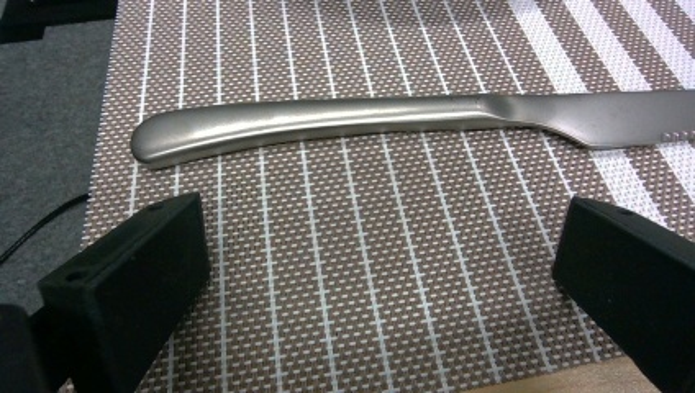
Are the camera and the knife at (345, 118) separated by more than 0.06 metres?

yep

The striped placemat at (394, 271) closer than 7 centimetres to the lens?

nope

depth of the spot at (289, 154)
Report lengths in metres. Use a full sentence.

The estimated depth of the spot at (289, 154) from the camera is 0.11 metres.

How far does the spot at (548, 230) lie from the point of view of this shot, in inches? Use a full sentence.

The distance between the lens and the spot at (548, 230) is 4 inches.

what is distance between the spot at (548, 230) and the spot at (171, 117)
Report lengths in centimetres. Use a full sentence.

The spot at (171, 117) lies at a distance from the spot at (548, 230) of about 12 centimetres.

